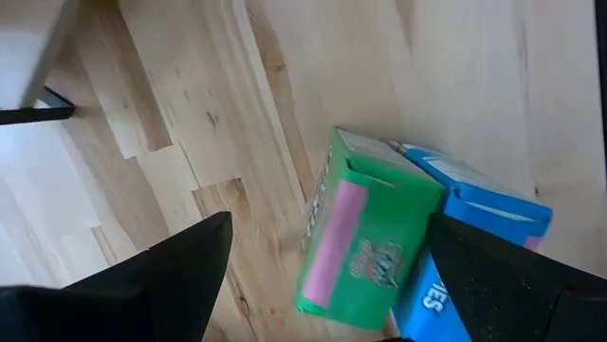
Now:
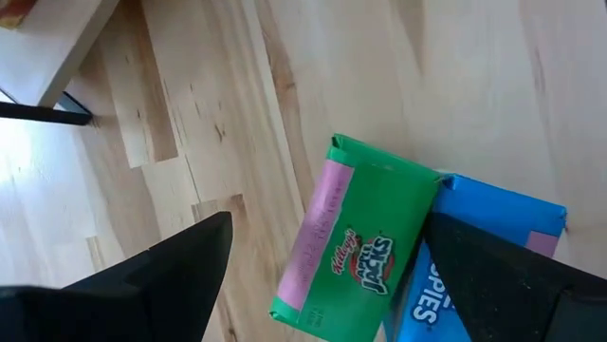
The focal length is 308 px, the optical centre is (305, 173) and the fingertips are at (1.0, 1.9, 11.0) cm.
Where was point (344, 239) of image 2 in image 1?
[361, 249]
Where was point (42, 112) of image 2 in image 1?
[24, 114]
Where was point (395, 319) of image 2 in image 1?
[402, 304]
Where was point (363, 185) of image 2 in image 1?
[377, 203]
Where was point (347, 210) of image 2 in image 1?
[363, 225]
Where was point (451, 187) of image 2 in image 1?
[458, 196]
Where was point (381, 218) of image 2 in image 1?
[392, 228]
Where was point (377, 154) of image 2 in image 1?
[388, 170]
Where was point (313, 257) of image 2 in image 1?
[334, 265]
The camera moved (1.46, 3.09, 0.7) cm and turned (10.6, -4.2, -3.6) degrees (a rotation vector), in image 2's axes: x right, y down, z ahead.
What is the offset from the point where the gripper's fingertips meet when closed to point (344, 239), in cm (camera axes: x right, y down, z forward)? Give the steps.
Match in image 1: (361, 249)
Lens distortion: small
Corrected for the turn = (361, 249) rotated by (-10.6, 4.2, 3.6) degrees = (382, 319)
Disparity in y = 319 - 239 = 80 px
Pixels from centre = 319 - 173 = 146 px
Depth = (focal length * move down - pixels from centre * move ahead) / disparity = (308 * 3.09 - 146 * 0.7) / 80 = (951.72 - 102.2) / 80 = 849.52 / 80 = 10.6 cm
Right of the camera = (x - centre x) * depth / focal length = (344 - 305) * 10.6 / 308 = 1.3 cm
Down from the camera = (y - centre y) * depth / focal length = (239 - 173) * 10.6 / 308 = 2.3 cm
Offset = (right, down, depth) - fingertips = (1.3, 2.3, 10.6) - (1.0, 1.9, 11.0) = (0.3, 0.4, -0.4) cm
Between the fingers? yes
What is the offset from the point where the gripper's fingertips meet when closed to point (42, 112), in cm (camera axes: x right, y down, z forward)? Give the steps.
Match in image 1: (24, 114)
Lens distortion: small
Corrected for the turn = (24, 114) rotated by (-10.6, 4.2, 3.6) degrees = (70, 158)
Disparity in y = 158 - 112 = 46 px
Pixels from centre = 158 - 173 = -15 px
Depth = (focal length * move down - pixels from centre * move ahead) / disparity = (308 * 3.09 - (-15) * 0.7) / 46 = (951.72 - (-10.5)) / 46 = 962.22 / 46 = 20.9 cm
Right of the camera ≈ -18.1 cm
Down from the camera ≈ -4.2 cm
Offset = (right, down, depth) - fingertips = (-18.1, -4.2, 20.9) - (1.0, 1.9, 11.0) = (-19.1, -6.1, 9.9) cm
Between the fingers? no
